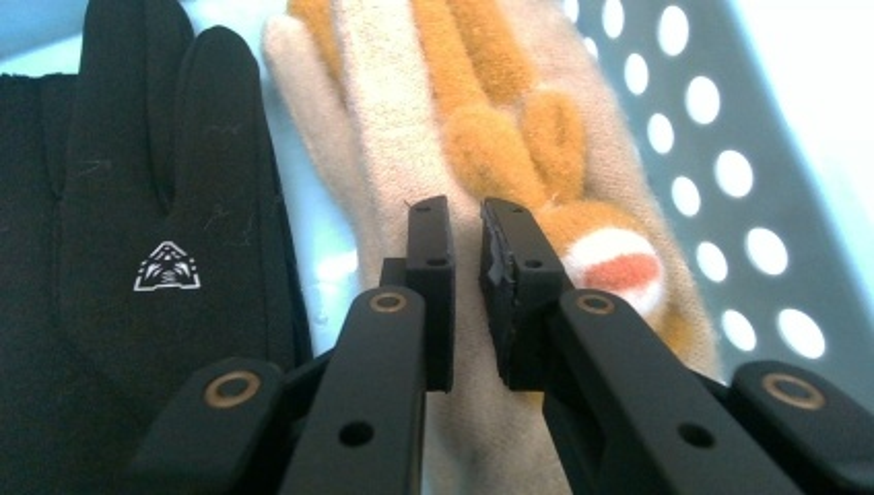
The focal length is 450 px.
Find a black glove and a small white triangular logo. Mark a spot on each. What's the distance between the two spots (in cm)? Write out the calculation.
Black glove: pixel (126, 256), depth ≈ 11.3 cm
Small white triangular logo: pixel (165, 271), depth ≈ 11.5 cm
Difference across the image ≈ 1.0 cm
Depth difference = 11.5 - 11.3 = 0.2 cm
Total distance = √(difference across the image² + depth difference²) = √(1.0² + 0.2²) = 1.0 cm
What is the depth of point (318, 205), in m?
0.150
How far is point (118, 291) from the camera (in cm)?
11.1
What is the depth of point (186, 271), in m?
0.117
